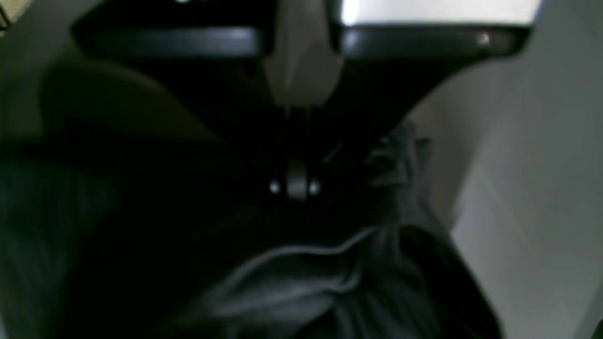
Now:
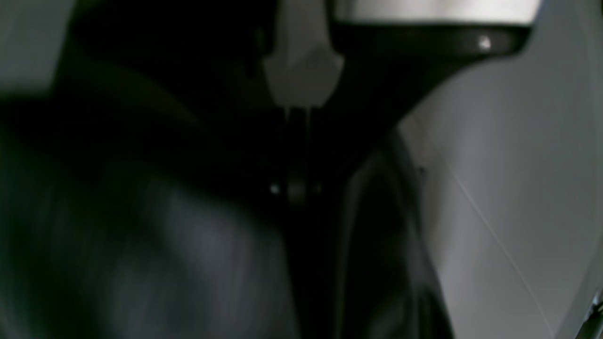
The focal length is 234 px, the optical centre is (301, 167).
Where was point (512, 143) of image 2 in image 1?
[542, 154]
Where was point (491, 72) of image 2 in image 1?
[521, 87]
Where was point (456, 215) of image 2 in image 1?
[491, 226]
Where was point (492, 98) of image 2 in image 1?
[522, 111]
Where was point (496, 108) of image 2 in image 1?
[527, 121]
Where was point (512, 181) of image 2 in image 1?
[543, 191]
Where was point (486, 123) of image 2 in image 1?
[518, 136]
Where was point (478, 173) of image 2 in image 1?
[511, 185]
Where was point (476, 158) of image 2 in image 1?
[510, 170]
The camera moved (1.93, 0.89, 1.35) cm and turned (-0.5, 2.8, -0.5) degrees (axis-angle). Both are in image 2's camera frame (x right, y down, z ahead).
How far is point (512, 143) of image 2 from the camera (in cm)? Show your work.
Match in image 1: (542, 154)
Lens distortion: too large to triangulate
Estimated depth ≈ 20.9 cm
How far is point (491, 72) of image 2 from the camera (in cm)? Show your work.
Match in image 1: (521, 87)
Lens distortion: too large to triangulate
Estimated depth ≈ 19.0 cm
